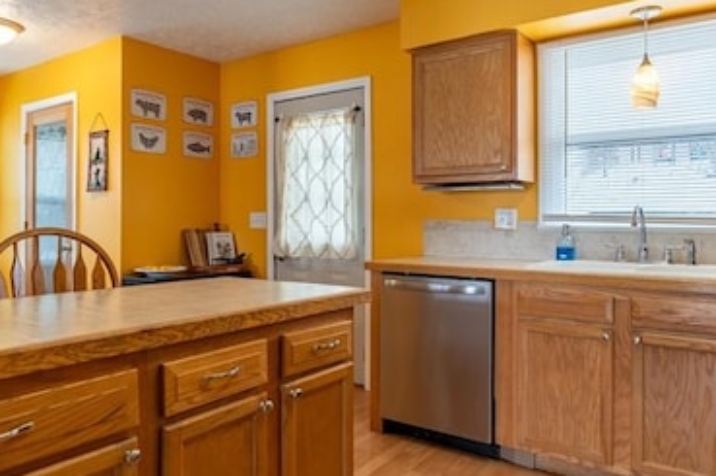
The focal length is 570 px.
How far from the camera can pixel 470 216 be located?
341 centimetres

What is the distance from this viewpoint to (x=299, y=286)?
185 centimetres

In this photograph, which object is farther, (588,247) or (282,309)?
(588,247)

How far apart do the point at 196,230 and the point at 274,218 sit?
63 cm

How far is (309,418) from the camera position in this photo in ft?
5.34

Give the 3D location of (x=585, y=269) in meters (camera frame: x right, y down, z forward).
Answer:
(1.02, 0.14, 2.64)

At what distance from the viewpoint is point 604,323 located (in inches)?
95.9

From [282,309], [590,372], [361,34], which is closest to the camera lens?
[282,309]

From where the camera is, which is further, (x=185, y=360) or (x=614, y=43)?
(x=614, y=43)

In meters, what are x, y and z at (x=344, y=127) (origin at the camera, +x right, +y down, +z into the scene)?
(-0.10, -0.79, 3.99)

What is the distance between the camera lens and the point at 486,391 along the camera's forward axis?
2725mm

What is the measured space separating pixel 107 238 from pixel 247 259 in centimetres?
107

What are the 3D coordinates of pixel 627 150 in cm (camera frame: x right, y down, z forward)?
(138, -45, 296)

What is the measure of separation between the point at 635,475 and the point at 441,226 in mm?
1640

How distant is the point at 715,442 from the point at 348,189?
2509 mm

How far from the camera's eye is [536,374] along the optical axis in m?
2.60

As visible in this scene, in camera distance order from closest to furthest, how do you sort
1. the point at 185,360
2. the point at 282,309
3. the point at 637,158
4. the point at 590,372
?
the point at 185,360, the point at 282,309, the point at 590,372, the point at 637,158

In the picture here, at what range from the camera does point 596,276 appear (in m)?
2.43

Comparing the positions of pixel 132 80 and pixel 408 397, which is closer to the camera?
pixel 408 397

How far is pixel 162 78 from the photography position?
4201 millimetres

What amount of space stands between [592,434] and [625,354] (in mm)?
373

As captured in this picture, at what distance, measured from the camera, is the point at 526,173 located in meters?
3.09

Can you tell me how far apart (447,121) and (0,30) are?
2.81 metres
